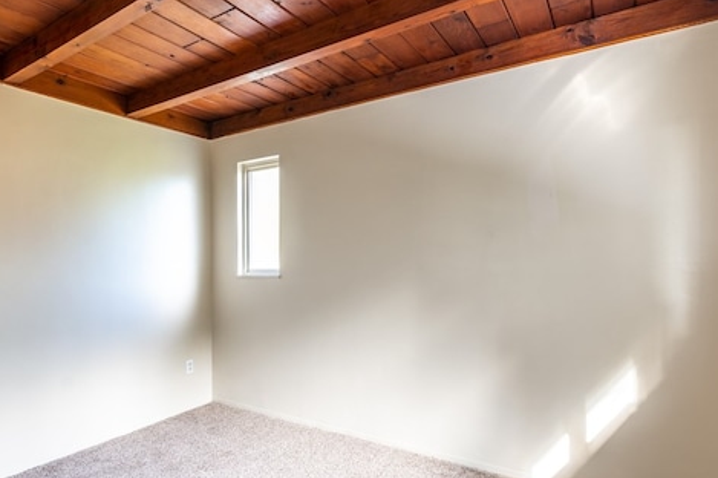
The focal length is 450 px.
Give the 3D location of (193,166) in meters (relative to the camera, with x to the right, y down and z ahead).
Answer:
(-1.38, -0.60, 3.67)

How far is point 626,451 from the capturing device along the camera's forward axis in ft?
7.61

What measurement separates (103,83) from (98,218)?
90 centimetres

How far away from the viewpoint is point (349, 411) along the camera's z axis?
3.12 m

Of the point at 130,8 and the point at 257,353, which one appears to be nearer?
the point at 130,8

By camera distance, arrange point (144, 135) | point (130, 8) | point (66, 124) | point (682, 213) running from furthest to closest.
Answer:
1. point (144, 135)
2. point (66, 124)
3. point (682, 213)
4. point (130, 8)

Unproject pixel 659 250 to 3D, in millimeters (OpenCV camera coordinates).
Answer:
(1408, 59, 2292)

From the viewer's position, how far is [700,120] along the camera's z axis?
2.22 metres

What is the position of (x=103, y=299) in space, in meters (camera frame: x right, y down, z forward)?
(-1.75, 0.41, 2.93)

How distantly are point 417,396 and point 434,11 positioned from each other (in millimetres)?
2143

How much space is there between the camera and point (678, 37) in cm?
227

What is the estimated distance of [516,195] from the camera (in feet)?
8.55

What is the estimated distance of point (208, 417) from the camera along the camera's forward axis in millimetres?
3375

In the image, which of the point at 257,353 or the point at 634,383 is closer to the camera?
the point at 634,383

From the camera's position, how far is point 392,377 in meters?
2.96

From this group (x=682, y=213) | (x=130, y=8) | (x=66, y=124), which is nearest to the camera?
(x=130, y=8)

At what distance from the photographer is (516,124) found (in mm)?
2621

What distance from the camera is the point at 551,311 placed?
2502mm

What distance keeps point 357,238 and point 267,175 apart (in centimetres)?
108

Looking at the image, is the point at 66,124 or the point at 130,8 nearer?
the point at 130,8

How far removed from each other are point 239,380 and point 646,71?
331 cm

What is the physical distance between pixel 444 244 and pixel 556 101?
0.96m

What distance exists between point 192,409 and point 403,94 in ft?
9.47
